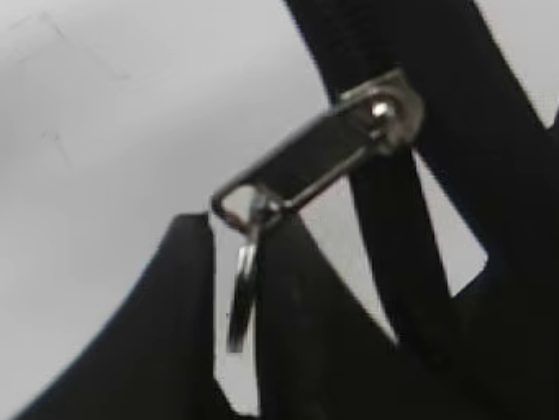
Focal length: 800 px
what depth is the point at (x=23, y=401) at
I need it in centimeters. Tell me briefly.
32.8cm, roughly.
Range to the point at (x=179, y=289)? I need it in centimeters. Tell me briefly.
Somewhere near 9.5cm.
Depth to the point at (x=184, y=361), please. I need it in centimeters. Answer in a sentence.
I'd estimate 8.4cm.
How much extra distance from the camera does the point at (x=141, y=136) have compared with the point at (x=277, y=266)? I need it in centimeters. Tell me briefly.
27.0cm behind.
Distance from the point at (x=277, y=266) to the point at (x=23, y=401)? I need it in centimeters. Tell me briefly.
Best guess: 25.7cm.
